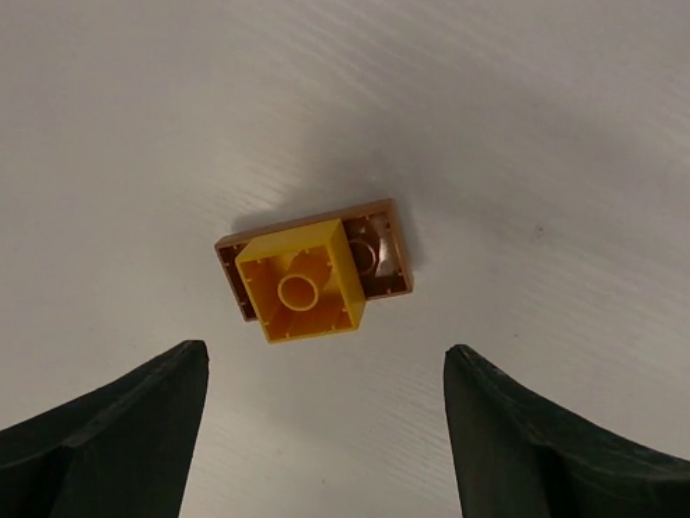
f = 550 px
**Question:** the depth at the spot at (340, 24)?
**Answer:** 16.9 cm.

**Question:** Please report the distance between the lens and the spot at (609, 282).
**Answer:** 18.5 cm.

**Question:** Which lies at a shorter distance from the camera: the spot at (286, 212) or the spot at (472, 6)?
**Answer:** The spot at (472, 6).

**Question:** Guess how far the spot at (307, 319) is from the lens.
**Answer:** 17.8 cm.

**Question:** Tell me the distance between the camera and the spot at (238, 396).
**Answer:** 23.6 cm.

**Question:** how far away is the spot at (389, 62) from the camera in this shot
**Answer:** 17.1 cm.

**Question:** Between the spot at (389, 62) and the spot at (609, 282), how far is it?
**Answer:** 10.3 cm.

